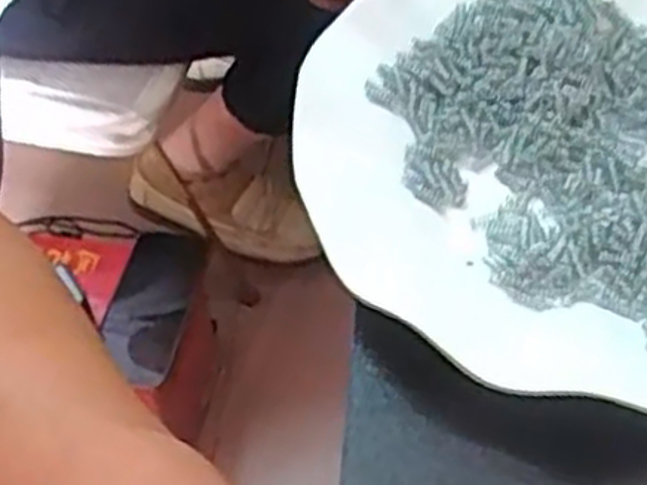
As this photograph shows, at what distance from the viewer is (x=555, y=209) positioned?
313 mm

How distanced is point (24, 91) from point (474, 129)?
2.246 feet

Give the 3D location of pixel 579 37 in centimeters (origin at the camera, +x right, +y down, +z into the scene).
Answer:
(8.7, -6.9, 33.9)

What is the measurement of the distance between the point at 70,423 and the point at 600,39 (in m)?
0.214

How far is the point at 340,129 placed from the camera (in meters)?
0.327

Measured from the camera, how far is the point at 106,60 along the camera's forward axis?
944mm

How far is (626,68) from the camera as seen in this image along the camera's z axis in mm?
342

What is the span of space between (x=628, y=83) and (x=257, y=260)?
2.760 ft

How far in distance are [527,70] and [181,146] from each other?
766 millimetres

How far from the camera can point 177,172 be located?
3.627 feet

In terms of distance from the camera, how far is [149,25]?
931mm

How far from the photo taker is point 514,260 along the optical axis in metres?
0.304

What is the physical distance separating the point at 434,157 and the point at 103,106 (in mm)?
648

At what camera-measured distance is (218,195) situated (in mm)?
1161

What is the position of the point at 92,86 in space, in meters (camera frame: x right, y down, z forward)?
(-0.206, -0.142, 0.931)

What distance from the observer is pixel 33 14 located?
3.000ft

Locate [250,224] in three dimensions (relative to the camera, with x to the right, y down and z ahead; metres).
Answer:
(-0.080, -0.022, 1.159)

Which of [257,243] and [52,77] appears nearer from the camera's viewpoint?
[52,77]

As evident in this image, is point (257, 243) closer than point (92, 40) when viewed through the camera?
No
